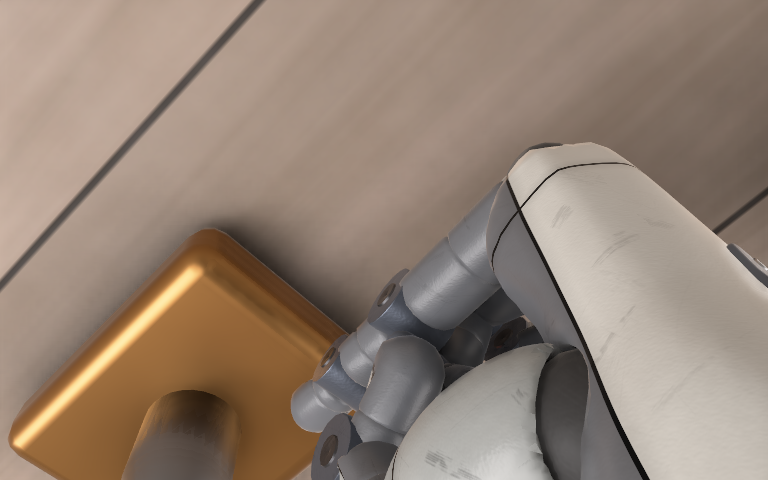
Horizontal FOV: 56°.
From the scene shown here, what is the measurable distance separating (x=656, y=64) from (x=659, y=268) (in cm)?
13.0

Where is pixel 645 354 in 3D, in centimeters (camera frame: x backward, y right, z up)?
(-8.6, 3.1, -1.4)

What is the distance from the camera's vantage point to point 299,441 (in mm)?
229

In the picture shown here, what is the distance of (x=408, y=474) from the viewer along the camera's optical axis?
0.353 ft

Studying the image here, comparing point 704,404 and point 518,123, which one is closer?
point 704,404

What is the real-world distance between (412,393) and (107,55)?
12.7 centimetres

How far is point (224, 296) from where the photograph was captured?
0.674 feet

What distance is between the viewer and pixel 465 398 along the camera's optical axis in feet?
0.339

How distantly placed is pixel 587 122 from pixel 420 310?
9.2 cm

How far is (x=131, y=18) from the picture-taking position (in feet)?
0.643

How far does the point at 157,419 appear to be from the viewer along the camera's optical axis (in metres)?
0.208

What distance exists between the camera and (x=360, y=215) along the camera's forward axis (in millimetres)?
224

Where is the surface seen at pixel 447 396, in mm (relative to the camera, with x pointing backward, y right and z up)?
(-108, 9, -23)

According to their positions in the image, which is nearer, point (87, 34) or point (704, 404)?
point (704, 404)

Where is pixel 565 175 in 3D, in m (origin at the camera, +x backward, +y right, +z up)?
(-0.124, 0.031, 0.011)

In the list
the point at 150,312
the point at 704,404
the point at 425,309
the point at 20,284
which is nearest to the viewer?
the point at 704,404

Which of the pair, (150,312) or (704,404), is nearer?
(704,404)

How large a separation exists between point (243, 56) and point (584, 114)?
0.329ft

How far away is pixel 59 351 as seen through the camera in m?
0.239

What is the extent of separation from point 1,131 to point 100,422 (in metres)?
0.091

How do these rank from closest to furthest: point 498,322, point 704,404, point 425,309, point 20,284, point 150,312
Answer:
point 704,404
point 425,309
point 498,322
point 150,312
point 20,284

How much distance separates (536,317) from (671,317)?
29mm

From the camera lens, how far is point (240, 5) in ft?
0.643
